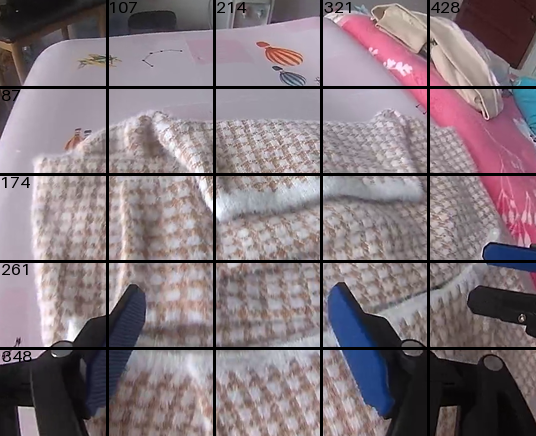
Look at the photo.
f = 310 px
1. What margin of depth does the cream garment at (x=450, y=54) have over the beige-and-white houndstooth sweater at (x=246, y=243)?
About 27.4 cm.
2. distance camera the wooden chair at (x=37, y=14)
Maybe 63.1 cm.
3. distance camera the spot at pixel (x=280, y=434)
I'd estimate 14.7 cm.
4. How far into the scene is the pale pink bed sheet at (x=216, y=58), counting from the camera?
Roughly 41.9 cm from the viewpoint.
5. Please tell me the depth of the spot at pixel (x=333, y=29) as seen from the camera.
Around 51.3 cm.
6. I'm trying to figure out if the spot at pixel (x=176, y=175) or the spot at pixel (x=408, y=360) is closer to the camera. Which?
Closer: the spot at pixel (x=408, y=360)
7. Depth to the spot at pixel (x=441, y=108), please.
Its depth is about 42.6 cm.
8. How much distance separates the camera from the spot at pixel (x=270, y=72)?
Roughly 42.0 cm from the viewpoint.
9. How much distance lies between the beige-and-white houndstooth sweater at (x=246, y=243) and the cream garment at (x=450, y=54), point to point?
Best guess: 59.3 cm.
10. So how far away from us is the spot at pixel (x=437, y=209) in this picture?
27.0 cm or so.
